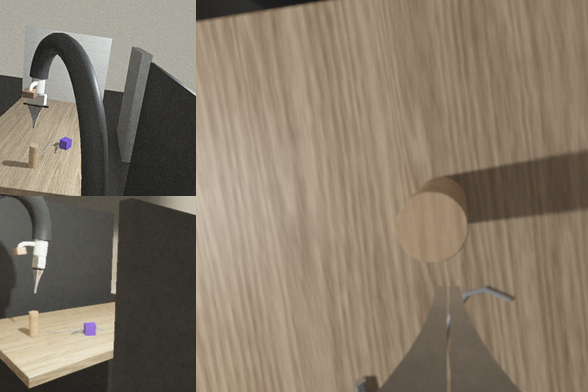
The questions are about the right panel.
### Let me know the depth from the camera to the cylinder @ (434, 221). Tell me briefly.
The scene depth at the cylinder @ (434, 221) is 19.6 centimeters.

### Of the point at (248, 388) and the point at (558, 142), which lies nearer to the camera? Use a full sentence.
The nearer to the camera, of the point at (248, 388) and the point at (558, 142), is the point at (558, 142).

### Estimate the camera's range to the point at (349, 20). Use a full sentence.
From the viewpoint of this photo, the point at (349, 20) is 27.9 centimeters away.

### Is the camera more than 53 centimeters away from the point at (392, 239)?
no

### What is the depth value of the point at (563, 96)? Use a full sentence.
The photo places the point at (563, 96) at a depth of 26.3 centimeters.

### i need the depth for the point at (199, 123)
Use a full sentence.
Looking through the camera, the point at (199, 123) is about 30.1 centimeters away.

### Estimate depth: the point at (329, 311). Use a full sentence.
Seen from the camera, the point at (329, 311) lies at a depth of 30.3 centimeters.

